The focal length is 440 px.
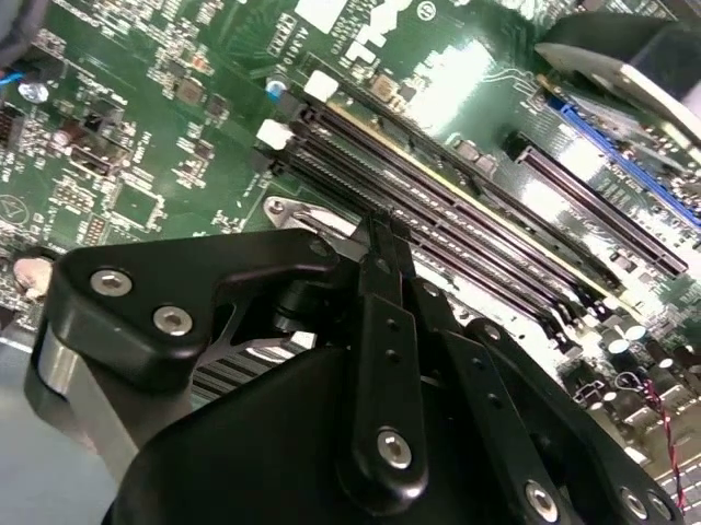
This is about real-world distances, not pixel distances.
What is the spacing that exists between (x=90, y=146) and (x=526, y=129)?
0.148 m

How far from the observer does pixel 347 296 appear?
0.375 feet

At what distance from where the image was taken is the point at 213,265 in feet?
0.294

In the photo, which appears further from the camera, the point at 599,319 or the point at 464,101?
the point at 599,319

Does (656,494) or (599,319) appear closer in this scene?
(656,494)

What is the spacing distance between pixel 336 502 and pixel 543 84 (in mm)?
132

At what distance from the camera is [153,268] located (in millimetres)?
81

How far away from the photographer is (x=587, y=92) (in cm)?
10.6

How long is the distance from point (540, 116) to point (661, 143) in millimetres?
65

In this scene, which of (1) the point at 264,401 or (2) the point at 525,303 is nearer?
(1) the point at 264,401

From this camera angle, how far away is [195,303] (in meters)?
0.078

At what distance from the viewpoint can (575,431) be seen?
92 millimetres

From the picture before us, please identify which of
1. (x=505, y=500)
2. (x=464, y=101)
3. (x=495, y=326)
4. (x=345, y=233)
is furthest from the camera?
(x=345, y=233)

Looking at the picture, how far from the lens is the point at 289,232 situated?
0.116 meters

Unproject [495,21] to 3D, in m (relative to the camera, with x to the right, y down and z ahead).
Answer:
(0.045, -0.073, 0.132)

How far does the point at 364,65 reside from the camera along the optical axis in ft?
0.456

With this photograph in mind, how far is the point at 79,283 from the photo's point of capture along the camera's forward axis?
70mm

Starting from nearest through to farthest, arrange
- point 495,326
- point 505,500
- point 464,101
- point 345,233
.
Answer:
1. point 505,500
2. point 495,326
3. point 464,101
4. point 345,233

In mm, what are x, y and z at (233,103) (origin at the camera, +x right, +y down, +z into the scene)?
(-39, -52, 145)

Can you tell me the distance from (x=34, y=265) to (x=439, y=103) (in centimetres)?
16.7

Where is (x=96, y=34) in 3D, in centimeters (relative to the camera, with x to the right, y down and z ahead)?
(-7.9, -7.0, 13.4)

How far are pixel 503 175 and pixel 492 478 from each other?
4.58 inches

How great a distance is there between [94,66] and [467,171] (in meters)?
0.129
